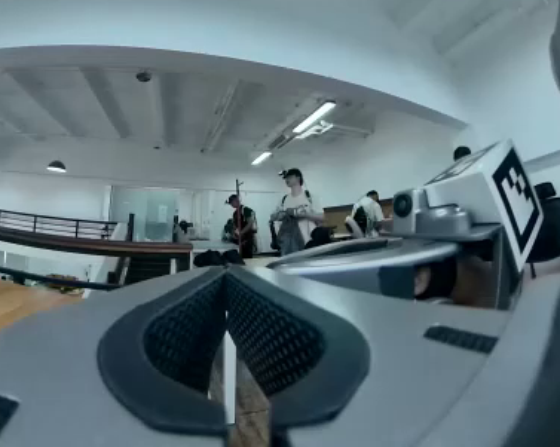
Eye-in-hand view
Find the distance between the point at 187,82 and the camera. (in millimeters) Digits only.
3047
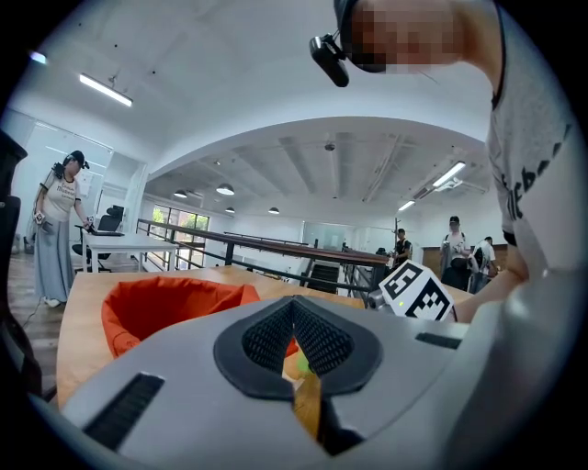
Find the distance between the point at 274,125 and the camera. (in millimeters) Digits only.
1193
